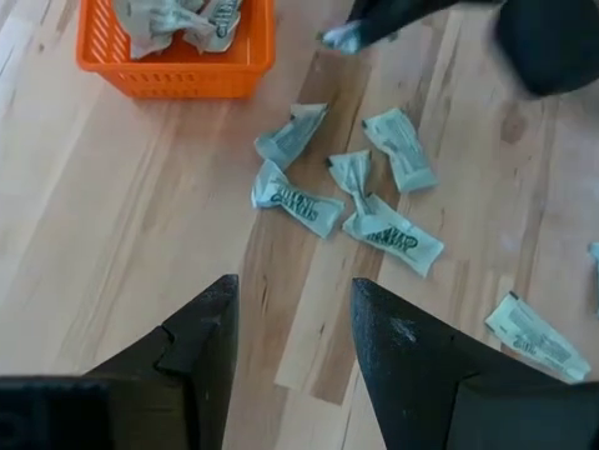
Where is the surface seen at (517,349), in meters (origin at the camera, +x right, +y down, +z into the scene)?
(0.137, 0.079, 0.267)

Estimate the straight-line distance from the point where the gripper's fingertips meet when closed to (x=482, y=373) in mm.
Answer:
54

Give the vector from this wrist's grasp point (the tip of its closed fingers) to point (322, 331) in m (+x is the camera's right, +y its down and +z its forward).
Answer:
(0.014, 0.047, 0.146)

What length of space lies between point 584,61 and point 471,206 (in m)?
0.136

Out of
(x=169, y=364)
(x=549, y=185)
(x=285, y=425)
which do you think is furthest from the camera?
(x=549, y=185)

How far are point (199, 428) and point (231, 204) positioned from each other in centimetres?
20.9

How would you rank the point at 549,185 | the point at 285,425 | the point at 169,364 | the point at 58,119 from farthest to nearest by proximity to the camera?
1. the point at 549,185
2. the point at 58,119
3. the point at 285,425
4. the point at 169,364

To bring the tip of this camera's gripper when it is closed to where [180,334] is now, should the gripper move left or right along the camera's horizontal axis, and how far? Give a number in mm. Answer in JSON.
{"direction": "left", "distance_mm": 22}

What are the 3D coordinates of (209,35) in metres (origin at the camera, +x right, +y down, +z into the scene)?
(-0.065, -0.134, 0.283)

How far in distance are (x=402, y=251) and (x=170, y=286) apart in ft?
0.495

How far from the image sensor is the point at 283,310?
256 millimetres

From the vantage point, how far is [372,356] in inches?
3.59

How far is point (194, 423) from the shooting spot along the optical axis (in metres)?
0.062

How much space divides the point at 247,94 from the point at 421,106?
12.5cm

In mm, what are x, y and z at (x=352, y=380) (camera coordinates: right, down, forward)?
(32, 96, 252)

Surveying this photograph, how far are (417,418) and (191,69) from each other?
8.33 inches

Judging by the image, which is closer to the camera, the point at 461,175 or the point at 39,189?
the point at 39,189

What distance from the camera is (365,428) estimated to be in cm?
24.7

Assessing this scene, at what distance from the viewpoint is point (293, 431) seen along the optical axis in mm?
241

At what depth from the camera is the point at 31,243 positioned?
245 mm

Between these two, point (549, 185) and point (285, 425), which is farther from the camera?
point (549, 185)

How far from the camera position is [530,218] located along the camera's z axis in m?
0.291

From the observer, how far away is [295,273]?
0.859ft

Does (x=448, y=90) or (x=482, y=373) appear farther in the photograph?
(x=448, y=90)

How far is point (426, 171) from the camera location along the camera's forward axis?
0.283 metres

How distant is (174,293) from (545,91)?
21.7 centimetres

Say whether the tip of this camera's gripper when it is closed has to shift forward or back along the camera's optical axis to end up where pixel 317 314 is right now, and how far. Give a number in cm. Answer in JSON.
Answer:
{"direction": "forward", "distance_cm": 14.8}
